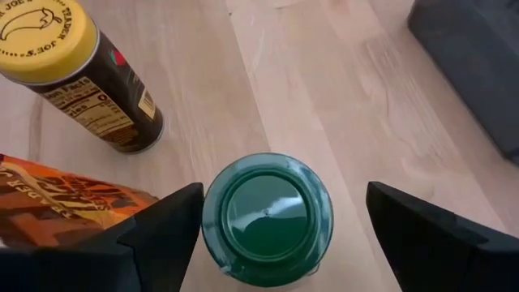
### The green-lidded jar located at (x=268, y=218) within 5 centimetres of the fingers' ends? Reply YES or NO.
YES

